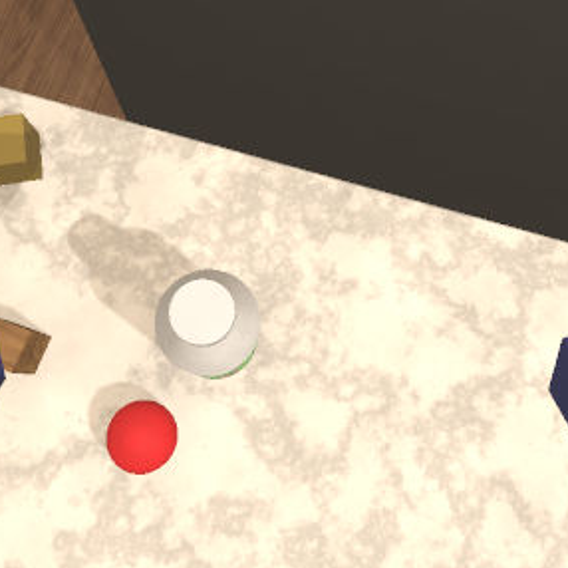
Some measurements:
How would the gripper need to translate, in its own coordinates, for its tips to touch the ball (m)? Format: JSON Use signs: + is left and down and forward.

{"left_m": 0.079, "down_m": 0.198, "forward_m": 0.174}

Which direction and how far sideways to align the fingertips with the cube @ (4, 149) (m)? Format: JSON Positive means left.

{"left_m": 0.183}

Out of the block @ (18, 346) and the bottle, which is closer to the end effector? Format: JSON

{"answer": "bottle"}

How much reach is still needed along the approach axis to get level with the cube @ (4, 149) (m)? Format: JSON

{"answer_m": 0.294}

